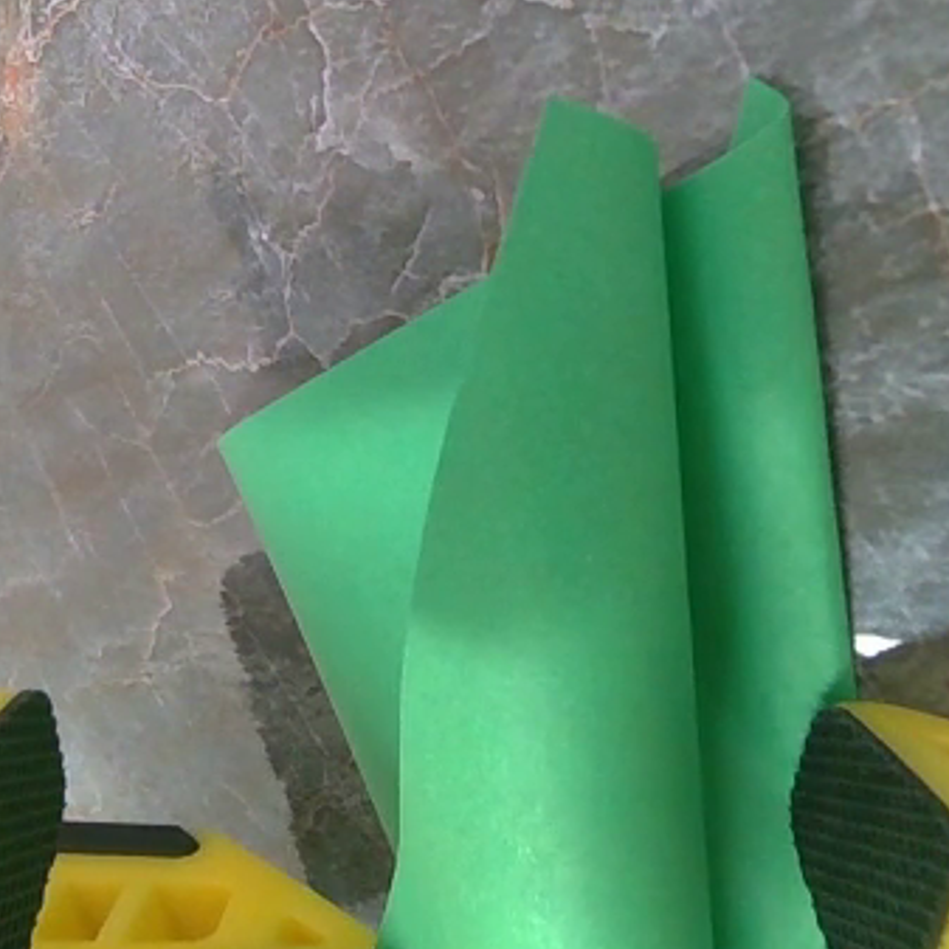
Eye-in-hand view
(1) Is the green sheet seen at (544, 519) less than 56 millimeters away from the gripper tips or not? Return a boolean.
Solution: True
